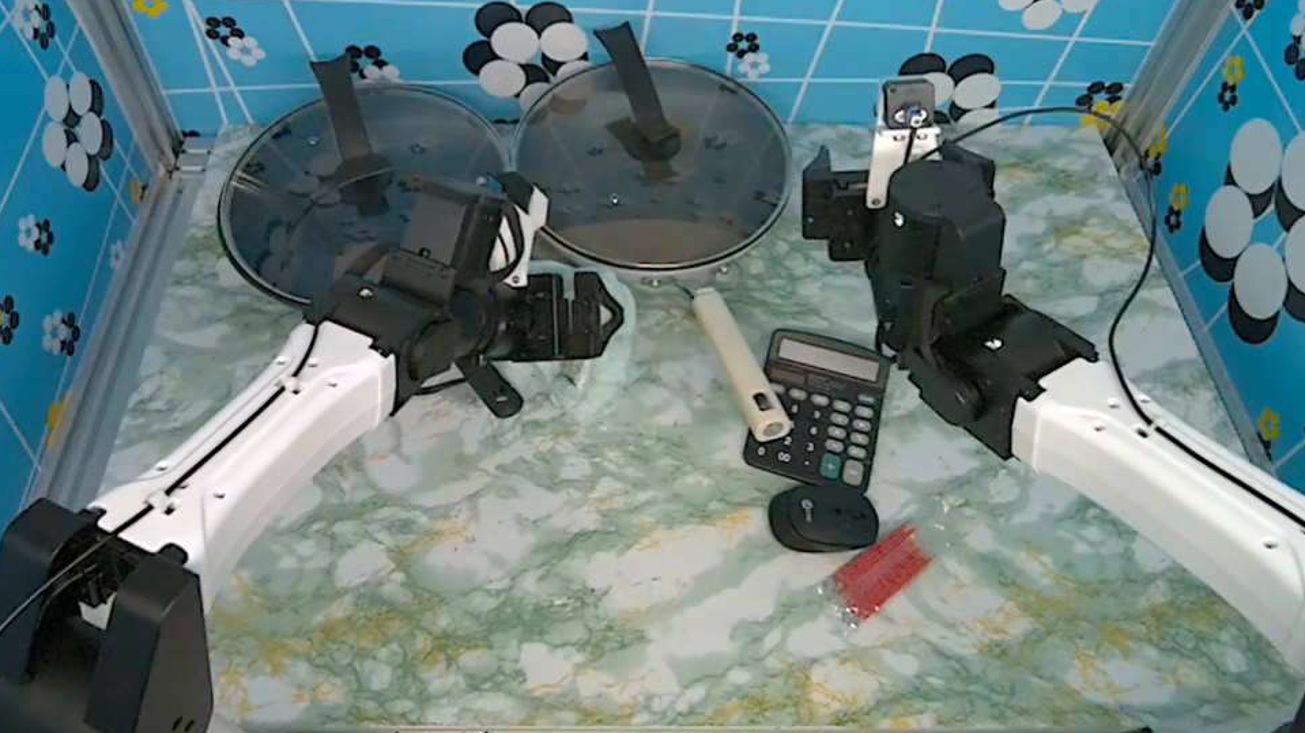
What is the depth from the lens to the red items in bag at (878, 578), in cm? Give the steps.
Opposite edges: (832, 613), (923, 544)
Physical size ≈ 10.4 cm
Size in pixels = √((923 - 832)² + (613 - 544)²) = 114 px
Focal length ≈ 1000 px
Distance = focal length · physical size / size in pixels = 1000 · 10.4 / 114 = 91.2 cm
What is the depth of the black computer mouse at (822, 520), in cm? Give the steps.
Opposite edges: (766, 520), (879, 520)
Physical size ≈ 10.4 cm
Size in pixels = 879 - 766 = 113 px
Distance = focal length · physical size / size in pixels = 1000 · 10.4 / 113 = 92.0 cm
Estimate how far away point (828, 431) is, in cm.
95.9
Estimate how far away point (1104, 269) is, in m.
1.115
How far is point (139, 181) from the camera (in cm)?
123.2
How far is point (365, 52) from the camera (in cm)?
116.8
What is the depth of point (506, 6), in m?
1.128
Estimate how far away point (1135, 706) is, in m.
0.824
